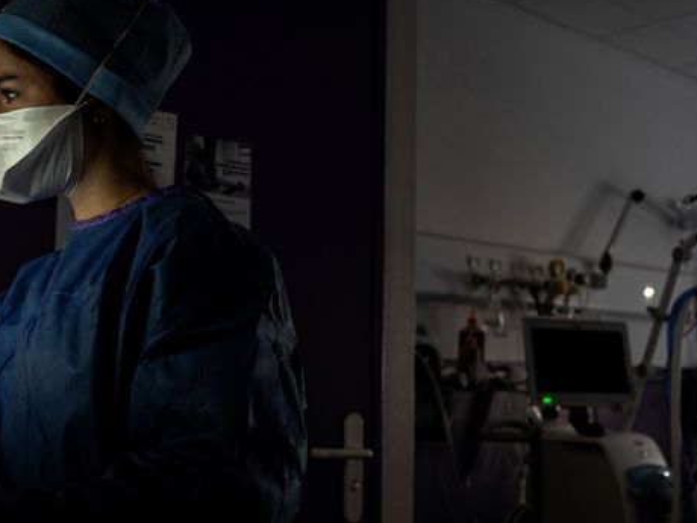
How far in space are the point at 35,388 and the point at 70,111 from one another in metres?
0.32

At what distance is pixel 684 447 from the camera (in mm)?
3310

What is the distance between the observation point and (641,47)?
13.6 ft

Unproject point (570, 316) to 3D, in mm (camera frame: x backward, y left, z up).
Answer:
(-3744, -840, -206)

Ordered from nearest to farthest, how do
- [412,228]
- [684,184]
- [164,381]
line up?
[164,381]
[412,228]
[684,184]

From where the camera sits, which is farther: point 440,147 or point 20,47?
point 440,147

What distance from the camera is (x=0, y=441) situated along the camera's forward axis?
1100mm

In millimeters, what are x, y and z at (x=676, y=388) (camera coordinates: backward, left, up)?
(-2745, -919, -356)

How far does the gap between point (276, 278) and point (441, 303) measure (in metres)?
2.33

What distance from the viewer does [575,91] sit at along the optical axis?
3.99 metres

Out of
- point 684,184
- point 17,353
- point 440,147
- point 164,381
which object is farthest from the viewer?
point 684,184

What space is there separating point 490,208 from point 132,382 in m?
2.73

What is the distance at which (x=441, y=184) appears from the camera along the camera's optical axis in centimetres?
344

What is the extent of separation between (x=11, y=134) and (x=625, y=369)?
2279 millimetres

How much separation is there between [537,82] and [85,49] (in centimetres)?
289

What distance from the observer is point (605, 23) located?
3.90 meters

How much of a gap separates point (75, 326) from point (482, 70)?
2789 mm

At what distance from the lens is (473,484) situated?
3.32 meters

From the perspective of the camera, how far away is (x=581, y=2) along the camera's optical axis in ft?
12.1

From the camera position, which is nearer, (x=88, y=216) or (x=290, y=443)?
(x=290, y=443)

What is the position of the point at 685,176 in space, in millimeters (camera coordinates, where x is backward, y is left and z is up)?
(-4439, -1505, 378)

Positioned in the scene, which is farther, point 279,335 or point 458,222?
point 458,222

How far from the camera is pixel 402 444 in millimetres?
2272
